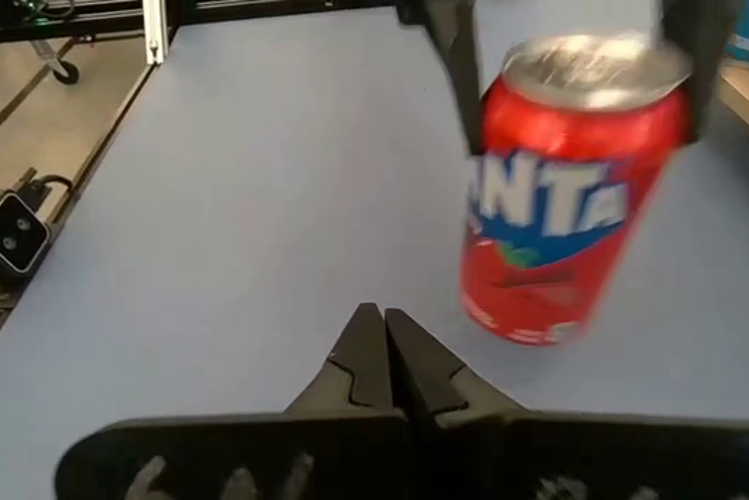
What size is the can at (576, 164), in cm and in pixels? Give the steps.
Physical size ≈ 13.1 cm
Opposite edges: (550, 343), (595, 36)
Size in the image = √((595 - 550)² + (343 - 36)²) = 310 px
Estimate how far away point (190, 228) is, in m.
0.340
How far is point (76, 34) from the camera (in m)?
0.635
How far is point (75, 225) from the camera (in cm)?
35.5
